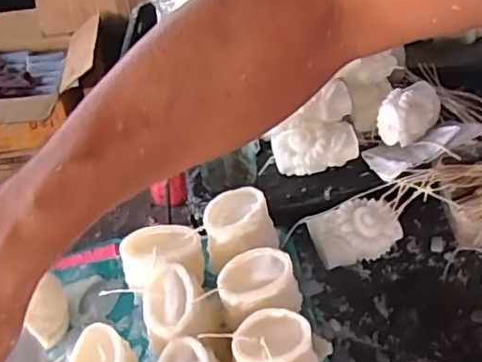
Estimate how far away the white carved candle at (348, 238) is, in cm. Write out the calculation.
Edge pixels: (315, 249), (396, 213)
True size ≈ 10.2 cm
Size in the image = √((396 - 315)² + (249 - 213)²) = 89 px
Focal length ≈ 590 px
Depth = focal length × true size / size in the image = 590 × 10.2 / 89 = 67.6 cm
